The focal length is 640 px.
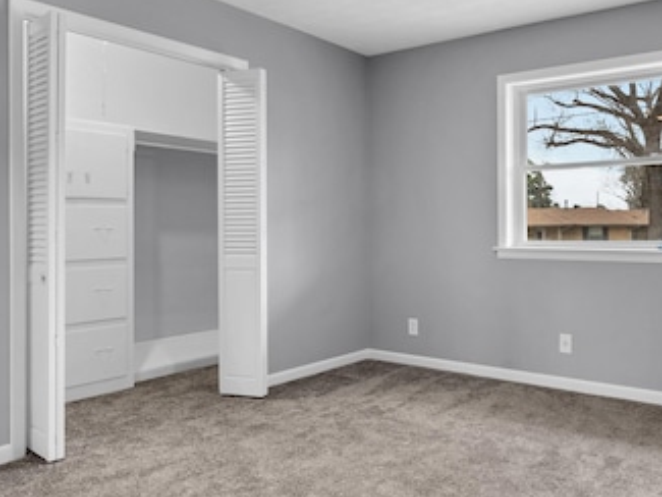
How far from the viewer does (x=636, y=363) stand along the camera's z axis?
3774 millimetres

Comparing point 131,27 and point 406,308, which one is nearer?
point 131,27

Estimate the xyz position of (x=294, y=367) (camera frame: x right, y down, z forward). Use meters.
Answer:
(-0.23, 0.84, 4.66)

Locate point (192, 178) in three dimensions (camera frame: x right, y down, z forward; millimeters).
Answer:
(-1147, -606, 5694)

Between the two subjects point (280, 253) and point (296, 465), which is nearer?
point (296, 465)

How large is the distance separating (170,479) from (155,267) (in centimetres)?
279

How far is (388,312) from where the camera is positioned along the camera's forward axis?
5.13 meters

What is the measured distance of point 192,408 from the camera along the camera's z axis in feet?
13.3

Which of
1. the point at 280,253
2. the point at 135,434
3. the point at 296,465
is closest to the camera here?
the point at 296,465

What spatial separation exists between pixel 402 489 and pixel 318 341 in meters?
2.21

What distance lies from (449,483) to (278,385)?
6.45ft

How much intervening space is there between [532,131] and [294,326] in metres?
2.20

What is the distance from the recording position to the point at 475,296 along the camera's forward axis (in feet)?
15.0

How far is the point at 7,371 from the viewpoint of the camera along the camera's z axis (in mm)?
3278

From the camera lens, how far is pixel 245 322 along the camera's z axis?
13.8 ft

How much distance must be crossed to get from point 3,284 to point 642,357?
350cm

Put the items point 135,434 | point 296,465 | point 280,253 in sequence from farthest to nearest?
point 280,253 > point 135,434 > point 296,465

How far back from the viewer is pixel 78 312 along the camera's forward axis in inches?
177

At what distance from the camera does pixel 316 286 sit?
4.82 m

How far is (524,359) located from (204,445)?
2.18m

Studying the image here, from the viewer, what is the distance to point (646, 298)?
371cm

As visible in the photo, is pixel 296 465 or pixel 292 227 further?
pixel 292 227

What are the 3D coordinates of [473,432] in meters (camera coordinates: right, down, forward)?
(0.76, 0.98, 3.35)
